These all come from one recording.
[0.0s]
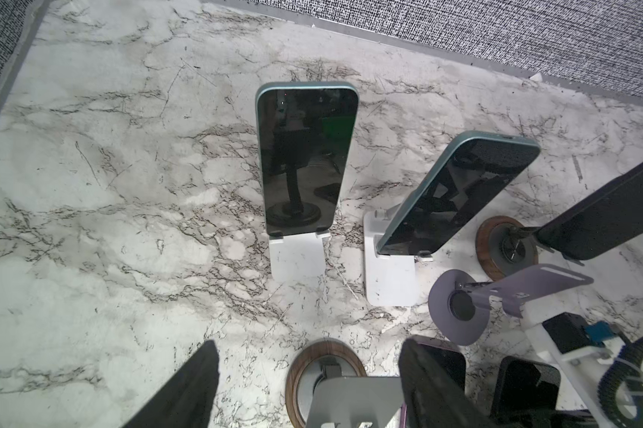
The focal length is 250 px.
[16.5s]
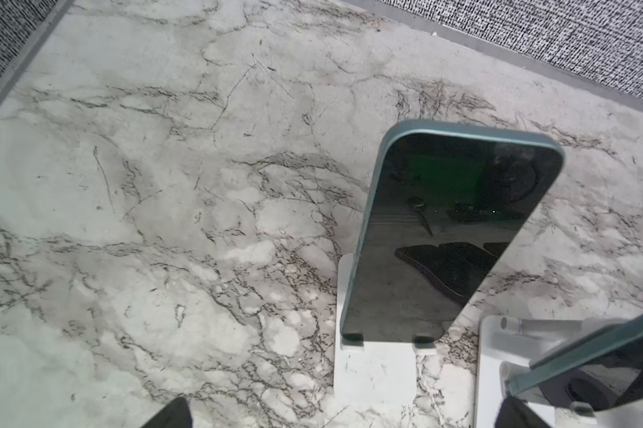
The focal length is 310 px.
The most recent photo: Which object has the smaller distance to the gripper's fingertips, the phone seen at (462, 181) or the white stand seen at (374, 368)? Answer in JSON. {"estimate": "phone"}
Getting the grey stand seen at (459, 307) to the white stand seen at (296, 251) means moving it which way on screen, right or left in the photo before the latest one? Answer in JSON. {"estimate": "left"}
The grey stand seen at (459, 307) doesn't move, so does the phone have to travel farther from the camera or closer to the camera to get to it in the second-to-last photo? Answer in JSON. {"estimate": "farther"}
